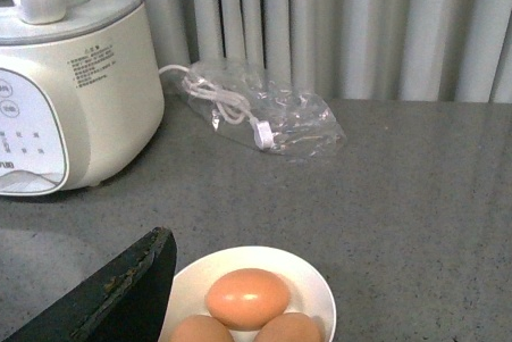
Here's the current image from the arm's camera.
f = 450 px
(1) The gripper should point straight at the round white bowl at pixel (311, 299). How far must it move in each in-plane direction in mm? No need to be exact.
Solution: 10 to the left, 186 down
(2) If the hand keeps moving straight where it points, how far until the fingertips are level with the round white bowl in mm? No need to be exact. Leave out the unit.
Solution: 143
